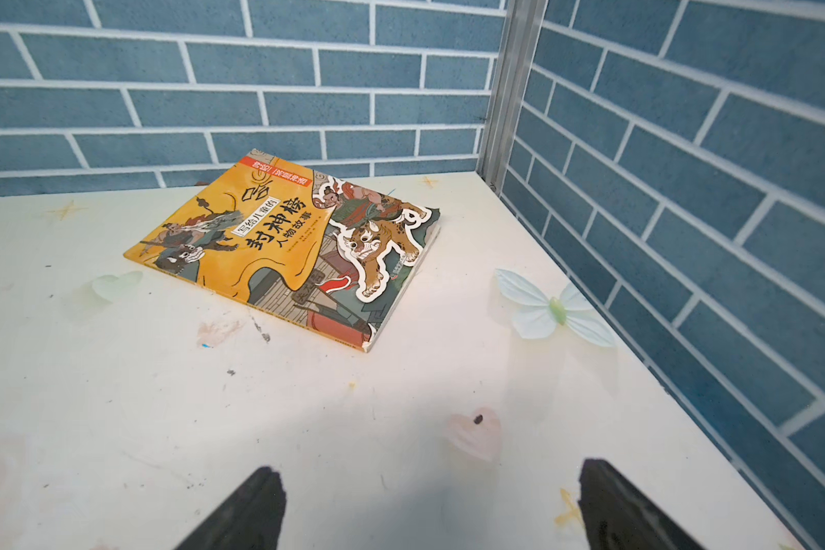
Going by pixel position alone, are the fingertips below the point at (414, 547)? No.
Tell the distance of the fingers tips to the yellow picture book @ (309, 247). Approx. 26.0 cm.
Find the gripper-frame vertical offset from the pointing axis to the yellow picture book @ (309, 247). Down 3.1 cm.
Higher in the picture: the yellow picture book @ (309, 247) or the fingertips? The yellow picture book @ (309, 247).
